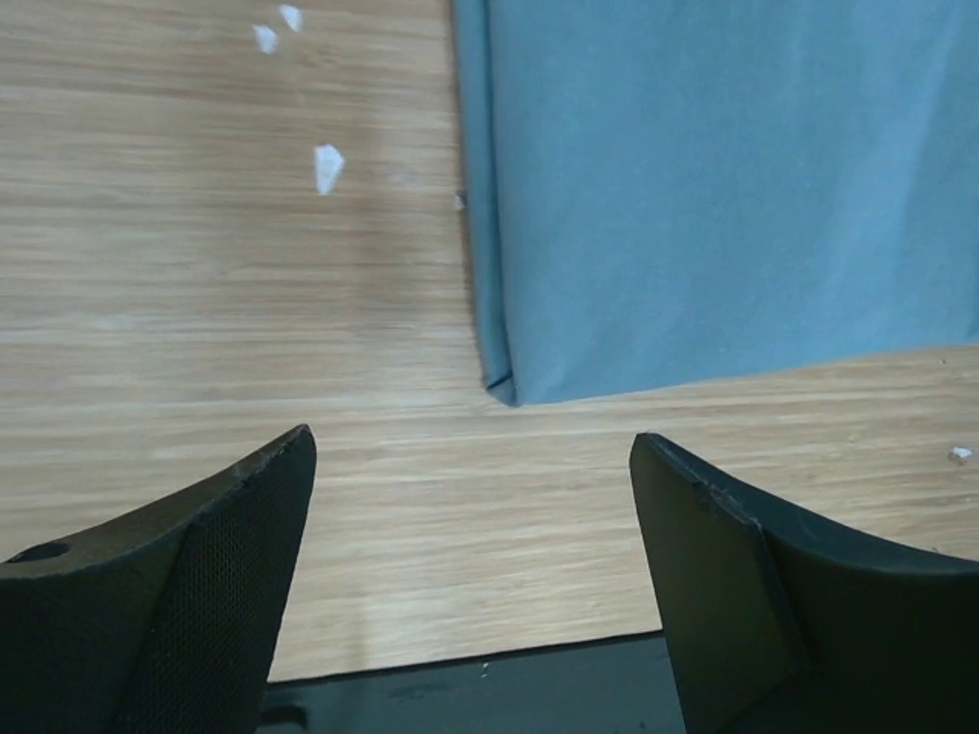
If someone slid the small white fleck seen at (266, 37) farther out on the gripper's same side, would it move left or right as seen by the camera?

left

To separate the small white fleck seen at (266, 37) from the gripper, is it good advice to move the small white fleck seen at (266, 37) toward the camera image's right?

no

